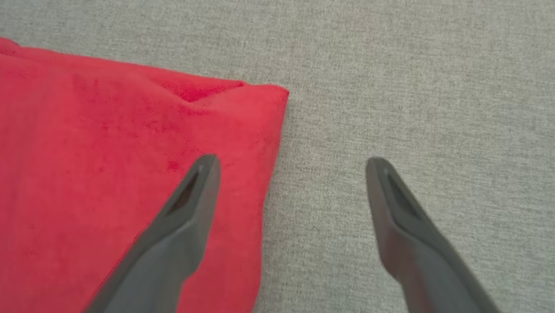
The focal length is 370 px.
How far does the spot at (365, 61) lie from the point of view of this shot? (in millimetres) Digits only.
184
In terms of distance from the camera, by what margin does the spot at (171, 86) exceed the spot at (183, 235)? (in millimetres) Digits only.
95
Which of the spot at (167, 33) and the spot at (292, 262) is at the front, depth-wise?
spot at (292, 262)
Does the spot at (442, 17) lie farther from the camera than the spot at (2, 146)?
yes
